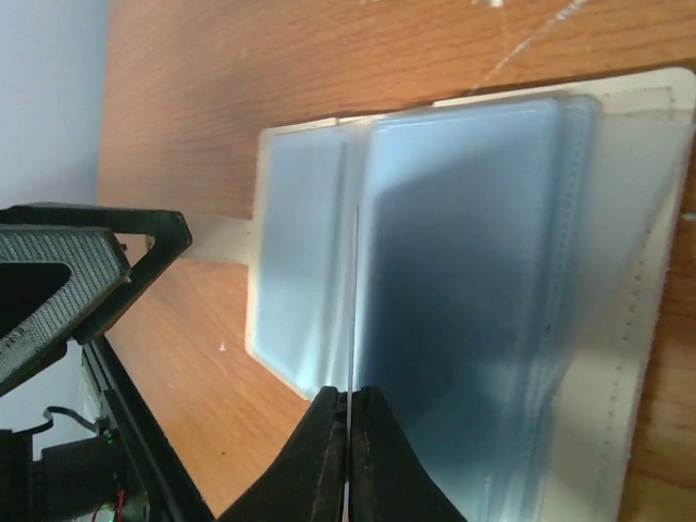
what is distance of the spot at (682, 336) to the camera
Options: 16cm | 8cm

8cm

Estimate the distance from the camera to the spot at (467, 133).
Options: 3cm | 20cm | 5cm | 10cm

10cm

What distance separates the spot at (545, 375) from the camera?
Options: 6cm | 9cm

9cm

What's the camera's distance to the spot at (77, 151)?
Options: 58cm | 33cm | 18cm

58cm

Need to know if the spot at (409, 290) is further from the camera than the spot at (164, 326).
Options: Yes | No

No

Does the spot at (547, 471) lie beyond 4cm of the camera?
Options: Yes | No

Yes

